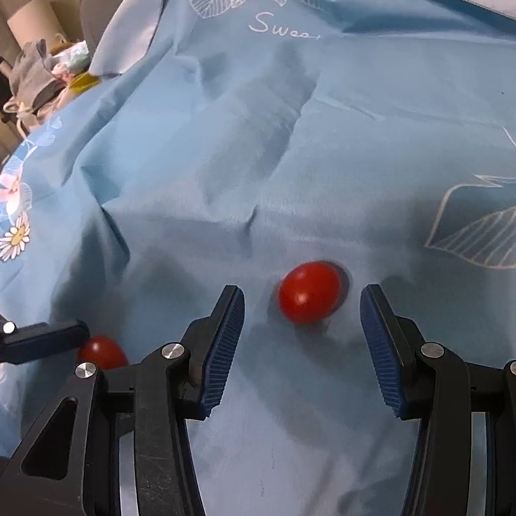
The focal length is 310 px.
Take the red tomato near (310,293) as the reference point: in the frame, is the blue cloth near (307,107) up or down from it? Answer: up
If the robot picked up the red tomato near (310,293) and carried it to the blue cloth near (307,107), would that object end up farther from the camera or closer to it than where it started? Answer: farther
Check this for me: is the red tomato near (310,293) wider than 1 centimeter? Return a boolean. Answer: true
